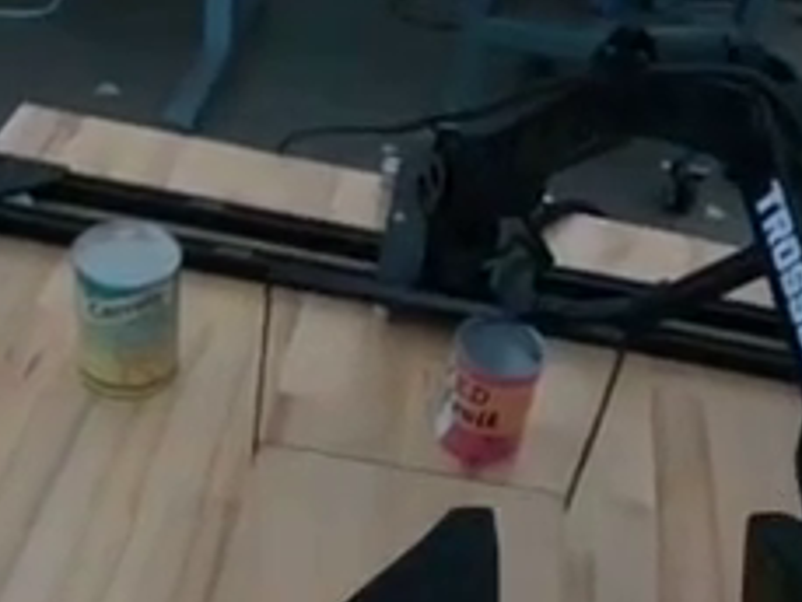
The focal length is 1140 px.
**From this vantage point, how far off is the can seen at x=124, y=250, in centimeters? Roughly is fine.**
74 cm

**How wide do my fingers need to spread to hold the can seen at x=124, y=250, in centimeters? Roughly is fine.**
6 cm

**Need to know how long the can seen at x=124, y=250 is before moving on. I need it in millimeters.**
116 mm

